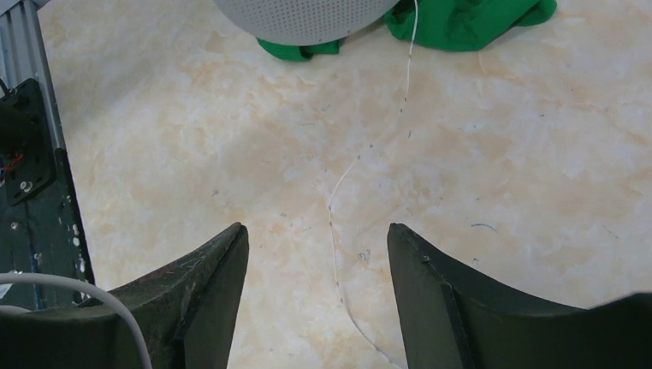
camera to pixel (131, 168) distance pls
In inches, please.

~17.2 inches

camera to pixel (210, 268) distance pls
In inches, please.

~4.0 inches

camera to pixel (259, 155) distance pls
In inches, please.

~15.2 inches

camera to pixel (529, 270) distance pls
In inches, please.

~10.8 inches

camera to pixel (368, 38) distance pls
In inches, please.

~15.3 inches

